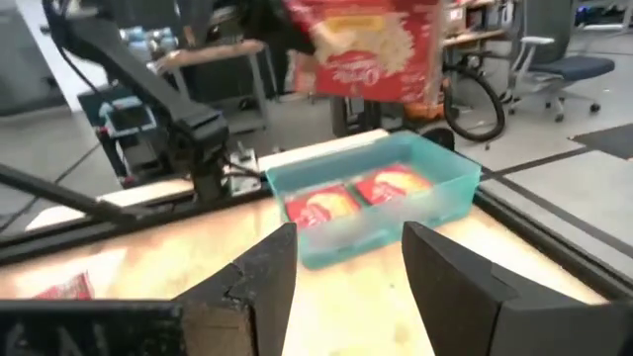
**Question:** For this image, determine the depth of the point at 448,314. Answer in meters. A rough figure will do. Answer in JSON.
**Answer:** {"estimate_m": 0.08}

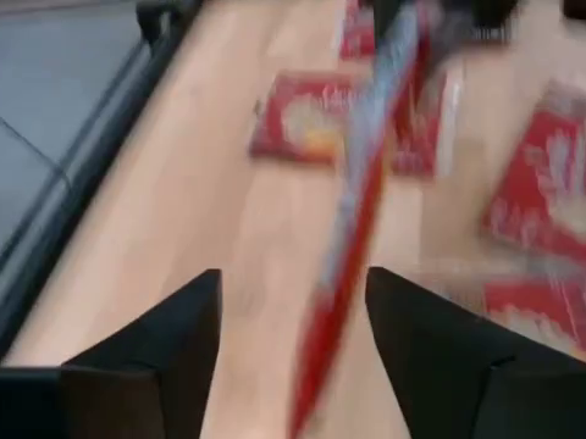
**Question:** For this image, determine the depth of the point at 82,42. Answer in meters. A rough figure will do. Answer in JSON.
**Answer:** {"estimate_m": 2.41}

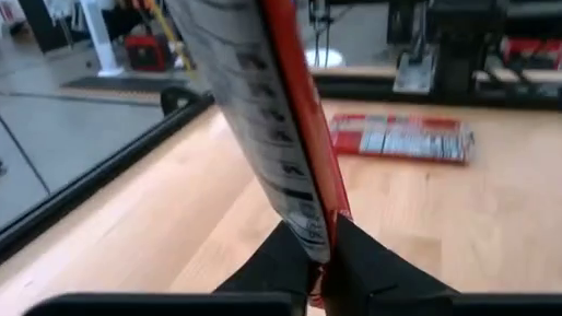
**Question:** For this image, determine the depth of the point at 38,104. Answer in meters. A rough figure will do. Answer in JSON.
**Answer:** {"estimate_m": 3.44}

